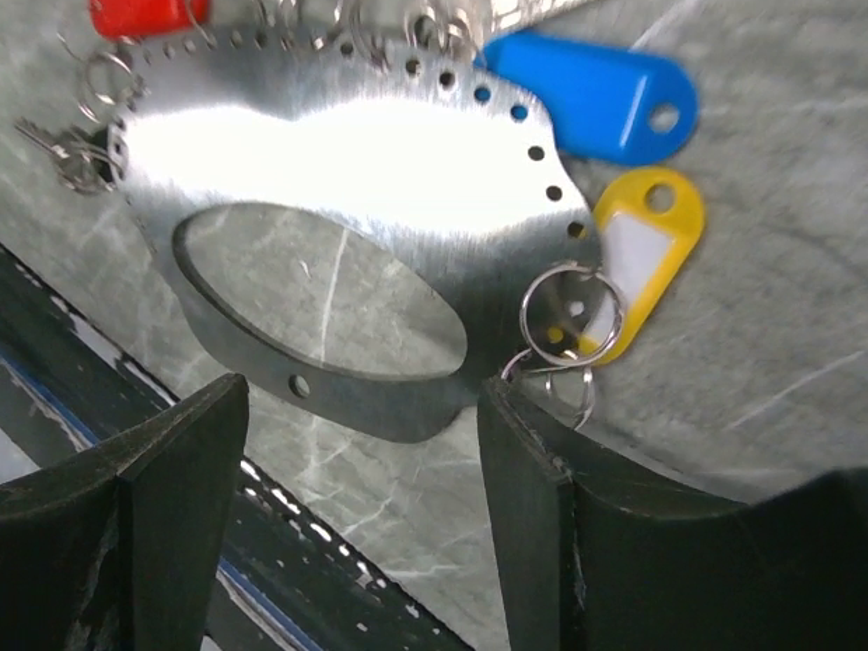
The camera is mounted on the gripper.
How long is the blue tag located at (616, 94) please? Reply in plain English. Approximately 0.037 metres.
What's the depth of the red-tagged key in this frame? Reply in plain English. It's roughly 0.184 metres from the lens.
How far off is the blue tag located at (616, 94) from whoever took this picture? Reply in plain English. Looks like 0.125 metres.
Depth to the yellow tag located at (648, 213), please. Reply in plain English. Roughly 0.131 metres from the viewpoint.
